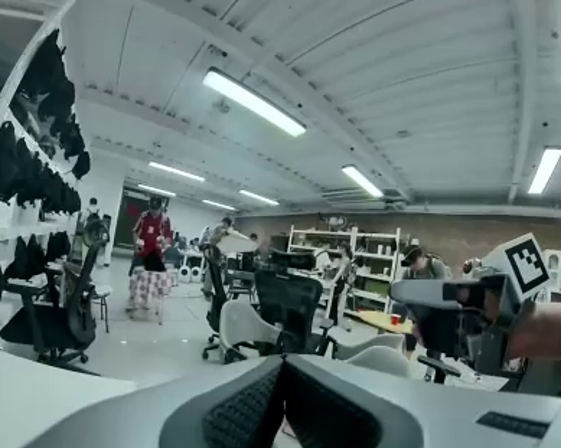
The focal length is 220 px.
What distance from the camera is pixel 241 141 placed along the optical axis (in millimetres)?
3639

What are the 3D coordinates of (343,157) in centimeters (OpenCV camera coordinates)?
(105.4, -112.2, 355.2)

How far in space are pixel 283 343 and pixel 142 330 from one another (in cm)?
175.0

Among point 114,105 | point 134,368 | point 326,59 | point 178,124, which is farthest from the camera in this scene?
point 178,124

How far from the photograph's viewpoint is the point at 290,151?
12.246ft

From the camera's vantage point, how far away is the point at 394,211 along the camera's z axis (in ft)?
14.405

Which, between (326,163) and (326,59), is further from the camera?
(326,163)

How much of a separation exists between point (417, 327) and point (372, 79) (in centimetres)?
236.9

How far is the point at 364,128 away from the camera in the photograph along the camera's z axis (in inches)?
105.56

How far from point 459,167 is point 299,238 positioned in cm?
352.4

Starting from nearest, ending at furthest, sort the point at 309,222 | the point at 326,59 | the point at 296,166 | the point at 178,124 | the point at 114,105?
the point at 326,59
the point at 114,105
the point at 178,124
the point at 296,166
the point at 309,222

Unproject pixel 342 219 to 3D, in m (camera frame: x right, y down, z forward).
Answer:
(1.400, -0.112, 4.844)

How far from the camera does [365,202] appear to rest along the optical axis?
461.3 cm

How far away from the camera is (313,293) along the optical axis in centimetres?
138.6

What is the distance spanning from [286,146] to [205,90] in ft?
5.143

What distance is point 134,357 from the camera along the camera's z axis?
58.28 inches

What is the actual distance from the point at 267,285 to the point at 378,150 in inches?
106.59

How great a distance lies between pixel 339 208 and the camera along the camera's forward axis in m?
5.028

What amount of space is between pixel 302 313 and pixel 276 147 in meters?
2.977

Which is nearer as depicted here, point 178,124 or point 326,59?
point 326,59

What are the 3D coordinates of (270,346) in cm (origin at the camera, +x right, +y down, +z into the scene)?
(-6.9, 85.1, 136.5)

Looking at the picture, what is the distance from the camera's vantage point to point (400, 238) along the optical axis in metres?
4.106

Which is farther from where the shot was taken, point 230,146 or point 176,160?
point 176,160
